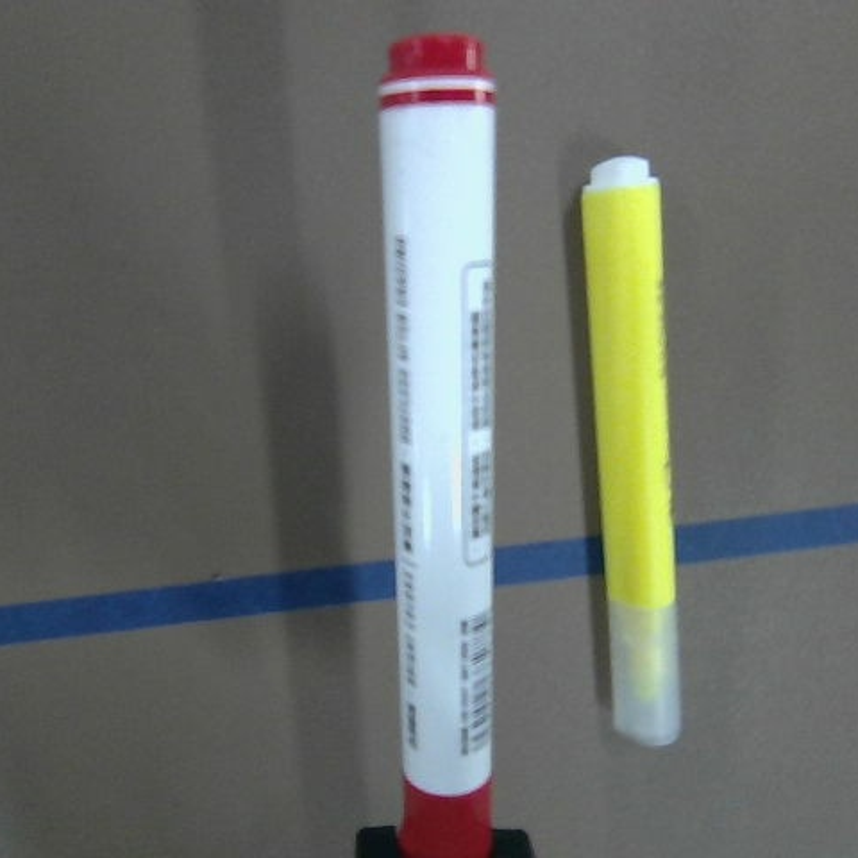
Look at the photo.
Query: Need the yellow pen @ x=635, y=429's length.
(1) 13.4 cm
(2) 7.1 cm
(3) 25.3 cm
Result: (1)
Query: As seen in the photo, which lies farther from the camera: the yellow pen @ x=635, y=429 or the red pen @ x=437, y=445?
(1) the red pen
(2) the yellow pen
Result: (2)
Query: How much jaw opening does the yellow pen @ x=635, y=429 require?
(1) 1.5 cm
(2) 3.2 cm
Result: (1)
